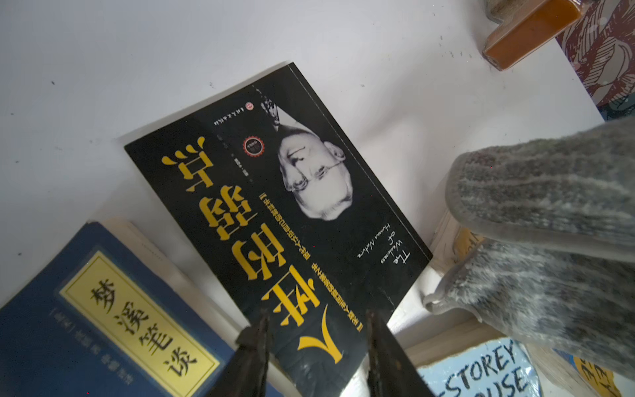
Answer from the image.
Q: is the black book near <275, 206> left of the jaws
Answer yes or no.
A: yes
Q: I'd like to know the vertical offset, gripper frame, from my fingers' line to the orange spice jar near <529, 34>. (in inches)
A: up by 5.1
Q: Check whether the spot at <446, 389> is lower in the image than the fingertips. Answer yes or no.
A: yes
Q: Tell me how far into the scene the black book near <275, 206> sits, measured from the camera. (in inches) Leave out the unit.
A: 6.8
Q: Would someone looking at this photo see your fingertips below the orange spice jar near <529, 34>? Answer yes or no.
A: yes
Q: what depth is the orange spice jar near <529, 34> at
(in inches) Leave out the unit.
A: 10.5
